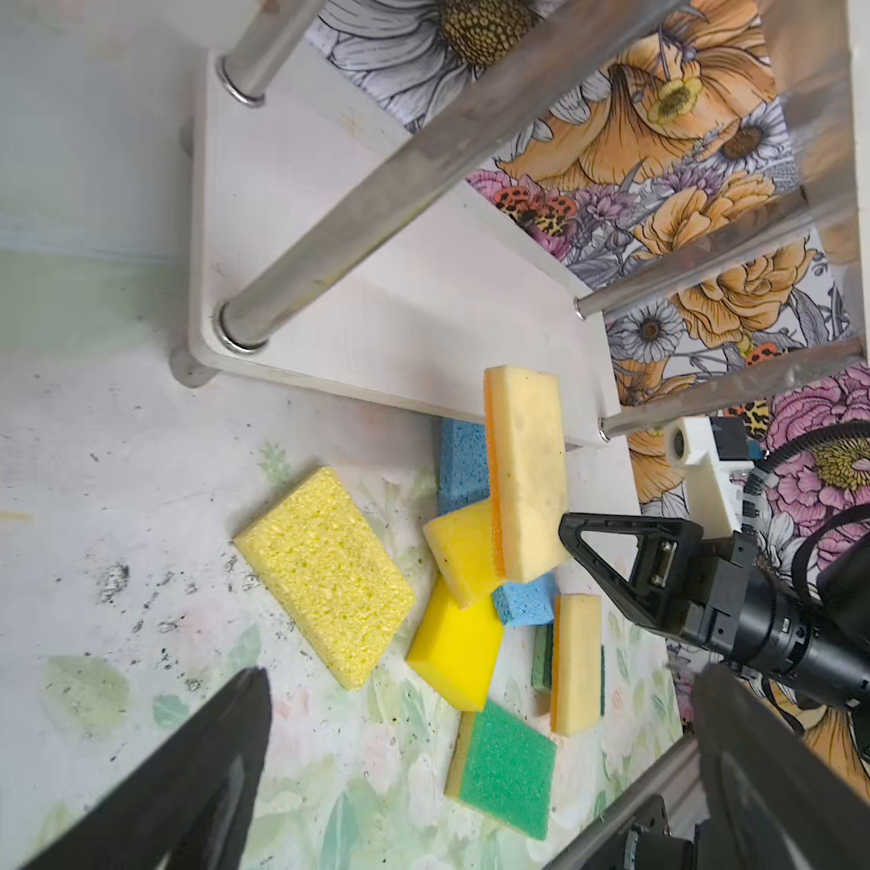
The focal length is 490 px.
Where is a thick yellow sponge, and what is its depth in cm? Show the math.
Pixel: (310, 548)
Edges: (280, 503), (388, 645)
Apparent span = sqrt((388 - 280)^2 + (645 - 503)^2) = 178 px
Physical span: about 11.9 cm
Depth = focal length * physical span / apparent span = 490 * 11.9 / 178 = 32.8 cm
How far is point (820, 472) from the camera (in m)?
0.752
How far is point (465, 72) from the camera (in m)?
0.547
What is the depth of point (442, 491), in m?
0.438
